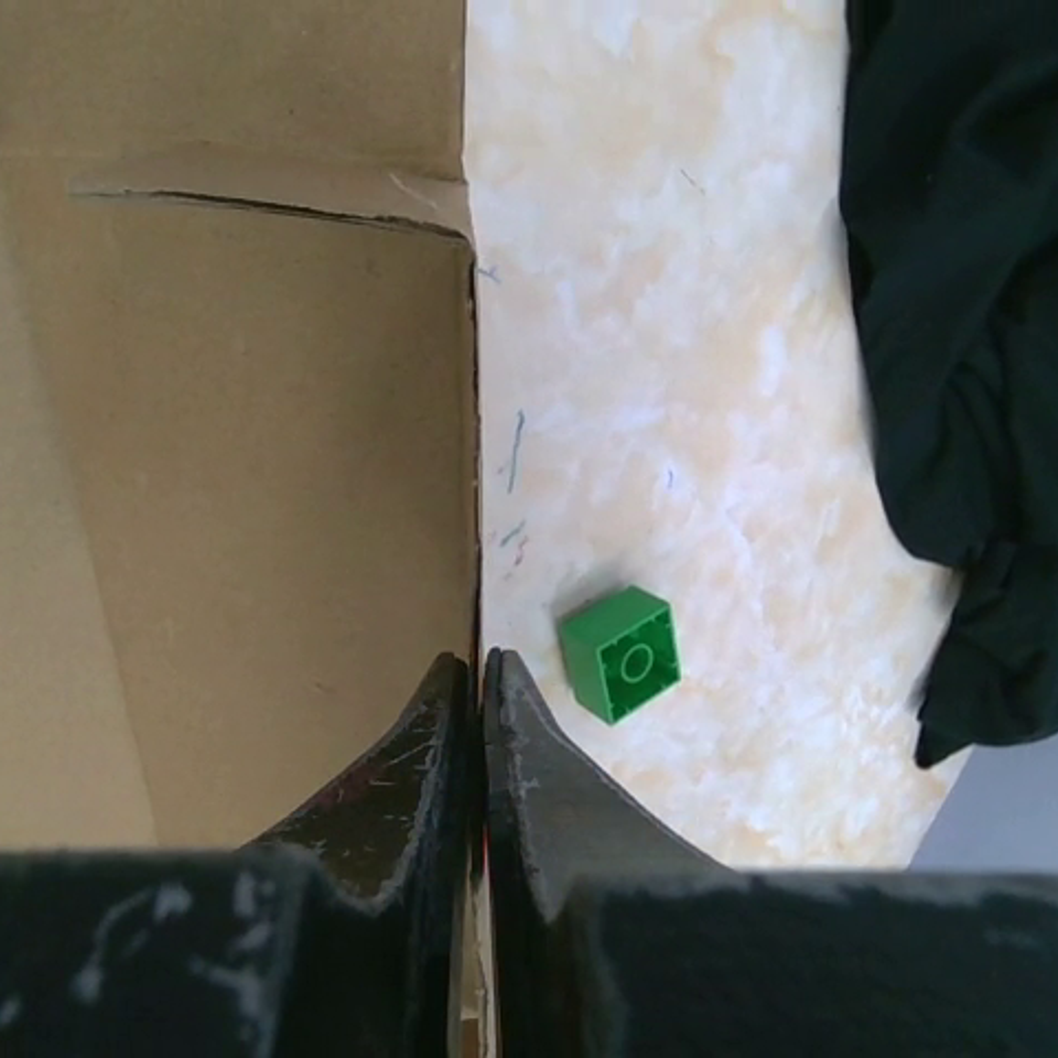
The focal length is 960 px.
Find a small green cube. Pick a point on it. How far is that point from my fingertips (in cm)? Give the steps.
Where the fingertips would meet: at (479, 667), depth ≈ 14.9 cm
Small green cube: at (618, 633), depth ≈ 29.8 cm
Ahead = object depth − fingertip depth = 29.8 − 14.9 = 14.9 cm
Right of the fingertips ≈ 3.9 cm
Down from the fingertips ≈ 1.0 cm
Total distance = √(ahead² + right² + down²) = √(14.9² + 3.9² + 1.0²) = 15.4 cm
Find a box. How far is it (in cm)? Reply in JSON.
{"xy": [27, 497], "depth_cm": 20.1}
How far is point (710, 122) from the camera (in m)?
0.288
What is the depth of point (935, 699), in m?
0.459
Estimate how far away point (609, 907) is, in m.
0.033
